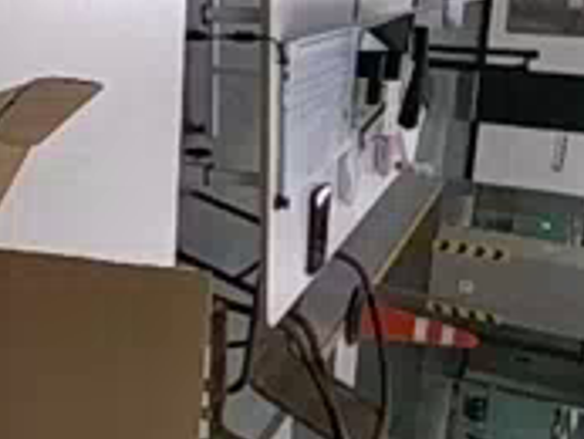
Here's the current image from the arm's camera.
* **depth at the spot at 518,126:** 961.0 cm.
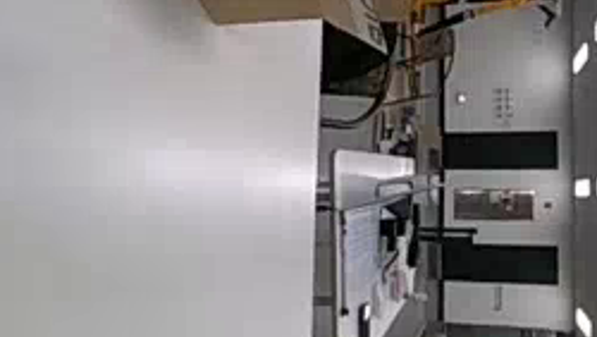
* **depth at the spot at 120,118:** 38.6 cm.
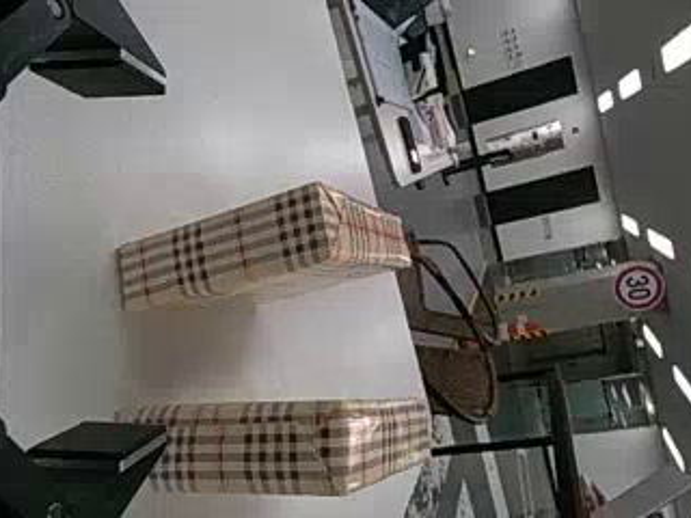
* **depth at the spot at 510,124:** 915.6 cm.
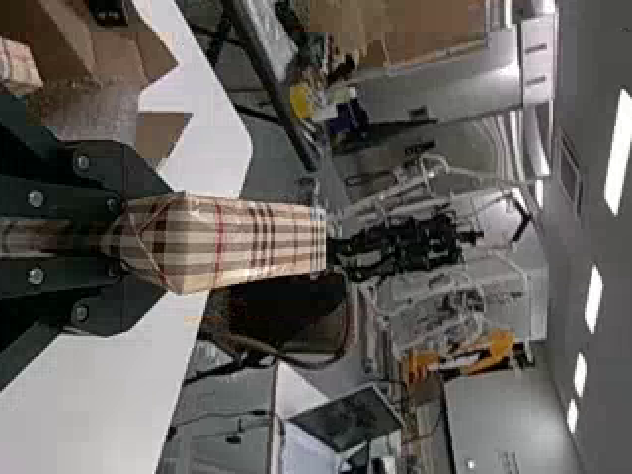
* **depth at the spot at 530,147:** 520.2 cm.
